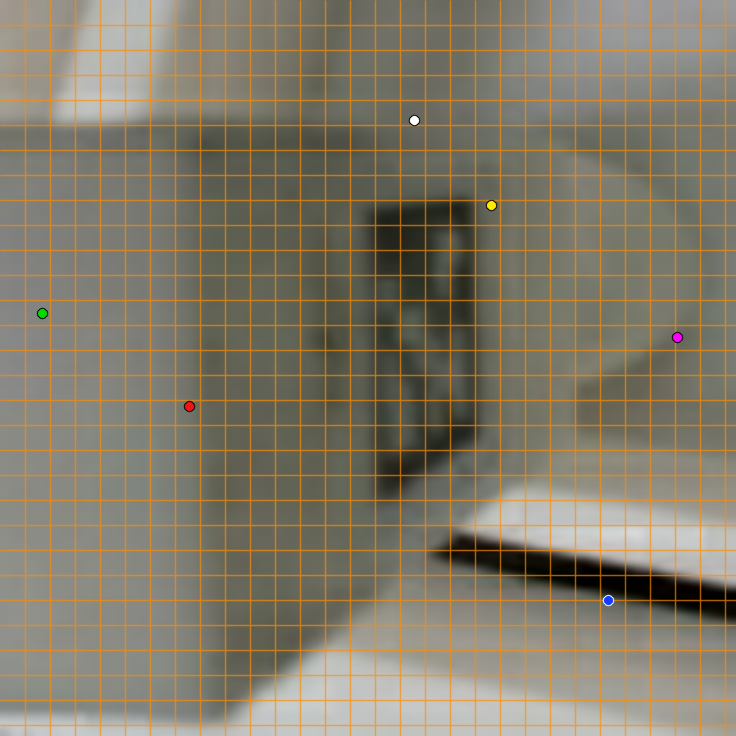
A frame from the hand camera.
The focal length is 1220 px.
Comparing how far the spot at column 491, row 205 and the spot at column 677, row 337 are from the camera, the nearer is the spot at column 491, row 205.
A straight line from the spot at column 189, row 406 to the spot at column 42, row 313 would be 6 millimetres long.
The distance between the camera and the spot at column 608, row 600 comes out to 153 millimetres.
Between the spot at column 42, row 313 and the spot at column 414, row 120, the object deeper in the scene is the spot at column 414, row 120.
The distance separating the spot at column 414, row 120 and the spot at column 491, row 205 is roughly 58 millimetres.
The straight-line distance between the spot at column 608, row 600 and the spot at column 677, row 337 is 33 millimetres.
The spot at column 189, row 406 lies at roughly 61 millimetres from the camera.
